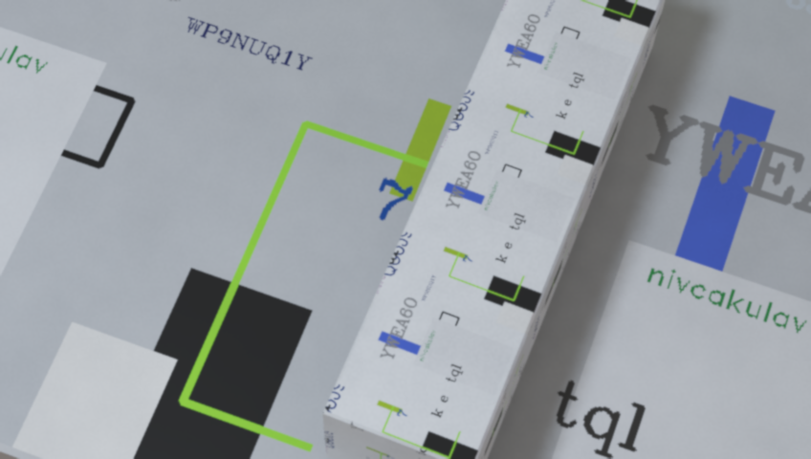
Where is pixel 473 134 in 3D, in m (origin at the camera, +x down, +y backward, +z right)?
(-0.028, -0.568, 0.020)

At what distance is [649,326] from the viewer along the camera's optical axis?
1.927 ft

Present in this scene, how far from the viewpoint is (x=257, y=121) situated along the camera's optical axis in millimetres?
615

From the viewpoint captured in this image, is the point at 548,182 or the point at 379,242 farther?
the point at 379,242

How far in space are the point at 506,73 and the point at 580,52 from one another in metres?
0.024

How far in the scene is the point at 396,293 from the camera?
0.546 metres

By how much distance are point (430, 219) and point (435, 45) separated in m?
0.092

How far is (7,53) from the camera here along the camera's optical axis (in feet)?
2.048

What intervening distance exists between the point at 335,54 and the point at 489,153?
85 millimetres

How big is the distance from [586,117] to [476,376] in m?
0.089

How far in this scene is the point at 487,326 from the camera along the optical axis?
21.36 inches

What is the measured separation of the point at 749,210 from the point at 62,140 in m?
0.220

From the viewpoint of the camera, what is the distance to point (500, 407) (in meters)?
0.544

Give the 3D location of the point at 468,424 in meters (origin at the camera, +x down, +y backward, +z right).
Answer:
(0.054, -0.530, 0.017)

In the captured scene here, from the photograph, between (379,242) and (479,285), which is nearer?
(479,285)

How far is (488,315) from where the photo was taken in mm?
544

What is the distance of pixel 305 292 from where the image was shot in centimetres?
59.1

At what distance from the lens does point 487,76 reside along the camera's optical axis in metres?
0.576

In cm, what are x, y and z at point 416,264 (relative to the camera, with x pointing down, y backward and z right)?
(1.0, -55.0, 0.3)

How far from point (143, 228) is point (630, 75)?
6.26 inches
